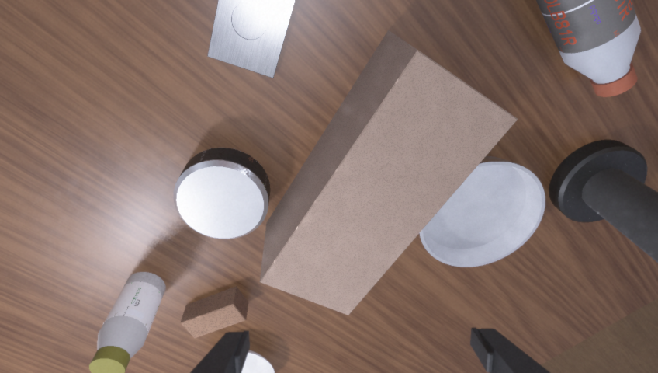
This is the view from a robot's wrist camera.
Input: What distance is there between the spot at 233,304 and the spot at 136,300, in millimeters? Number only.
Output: 97
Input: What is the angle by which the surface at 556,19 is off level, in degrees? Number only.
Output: 72
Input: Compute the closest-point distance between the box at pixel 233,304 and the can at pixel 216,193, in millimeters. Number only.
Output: 92
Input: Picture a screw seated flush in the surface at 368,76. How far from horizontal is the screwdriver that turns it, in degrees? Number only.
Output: 0
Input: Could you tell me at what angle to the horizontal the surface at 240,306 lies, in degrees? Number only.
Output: 89
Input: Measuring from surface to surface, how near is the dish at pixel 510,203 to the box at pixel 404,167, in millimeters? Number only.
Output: 27
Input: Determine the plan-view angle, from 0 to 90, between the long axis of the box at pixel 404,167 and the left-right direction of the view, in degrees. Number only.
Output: 58
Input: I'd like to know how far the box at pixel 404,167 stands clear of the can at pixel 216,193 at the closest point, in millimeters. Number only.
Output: 11
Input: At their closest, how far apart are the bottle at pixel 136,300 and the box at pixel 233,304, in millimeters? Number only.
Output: 29
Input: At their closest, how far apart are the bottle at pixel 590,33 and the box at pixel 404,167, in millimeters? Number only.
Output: 68
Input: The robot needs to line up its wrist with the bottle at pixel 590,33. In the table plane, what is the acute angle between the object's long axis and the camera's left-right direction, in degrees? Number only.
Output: 51
